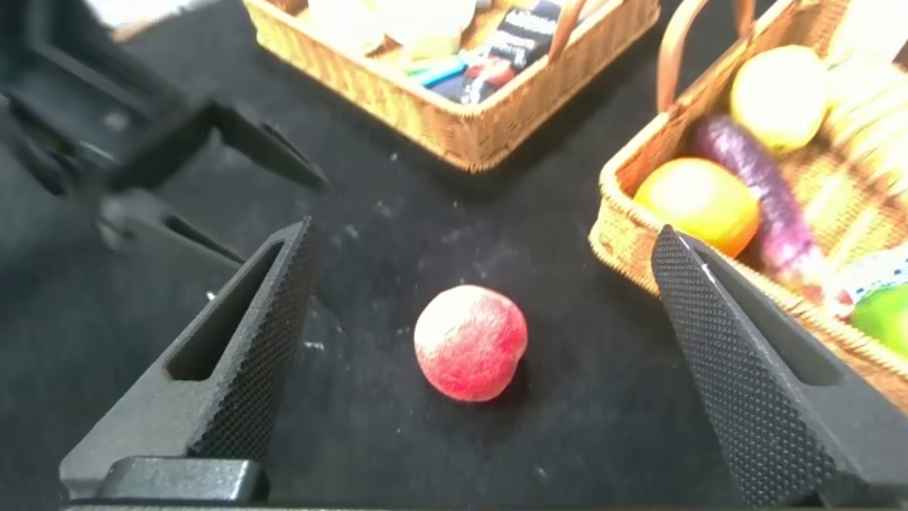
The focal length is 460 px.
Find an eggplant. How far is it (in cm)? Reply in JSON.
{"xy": [792, 260], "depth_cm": 27.6}
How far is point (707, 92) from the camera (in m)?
0.342
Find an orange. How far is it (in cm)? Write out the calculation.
Location: (691, 193)
Opposite edges: (653, 173), (757, 228)
Span in the image = √((757 − 653)² + (228 − 173)²) = 118 px
Actual span ≈ 6.9 cm
Depth = focal length × actual span / span in the image = 460 × 6.9 / 118 = 26.9 cm
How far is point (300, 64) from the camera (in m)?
0.527
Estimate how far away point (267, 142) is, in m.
0.295
